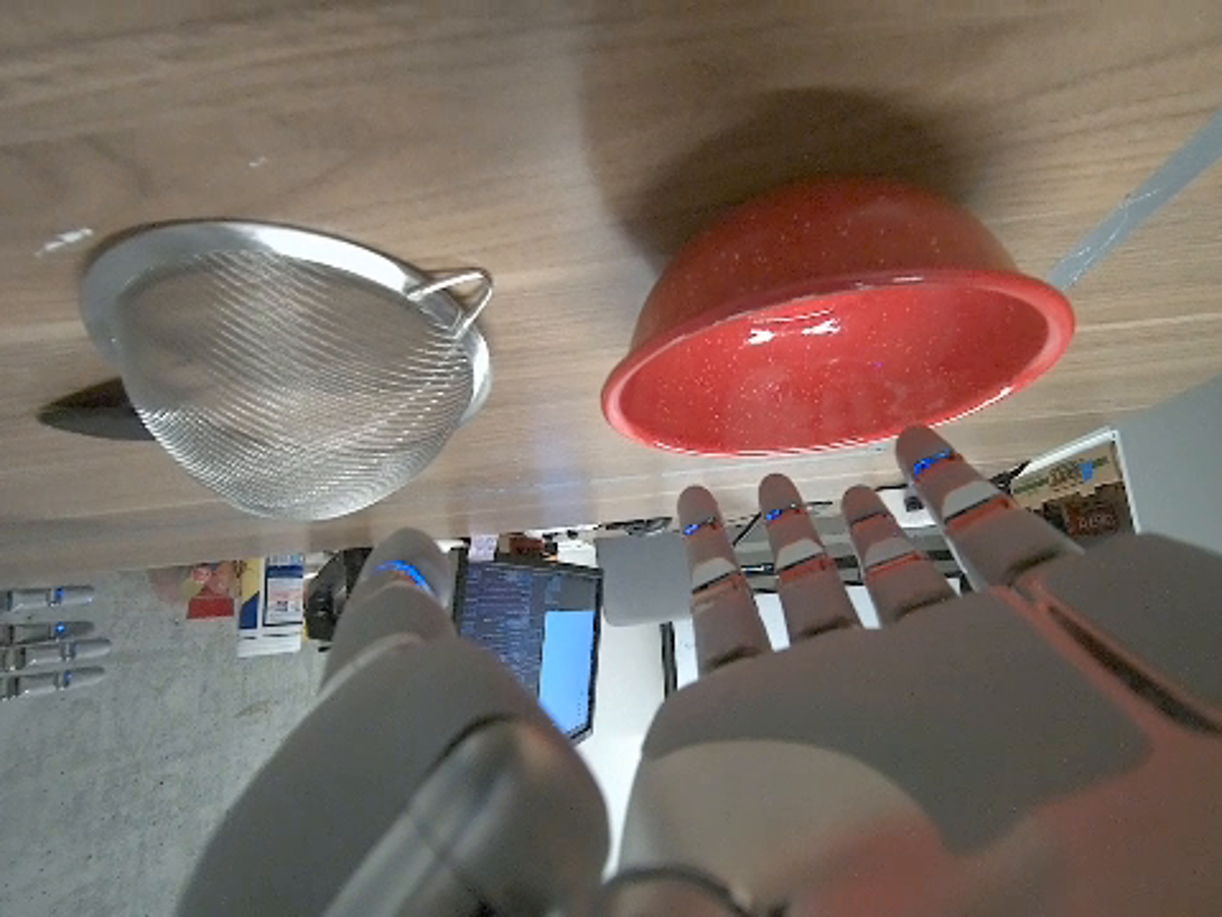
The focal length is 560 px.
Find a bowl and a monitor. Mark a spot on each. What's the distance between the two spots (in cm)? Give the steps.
Bowl: pixel (846, 319), depth ≈ 26.2 cm
Monitor: pixel (523, 599), depth ≈ 104.1 cm
Offset across the image ≈ 45.4 cm
Depth offset = 104.1 - 26.2 = 77.9 cm
Straight-line distance = √(offset across the image² + depth offset²) = √(45.4² + 77.9²) = 90.2 cm
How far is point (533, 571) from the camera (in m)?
1.08
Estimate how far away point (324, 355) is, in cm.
20.4
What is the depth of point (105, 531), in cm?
57.7
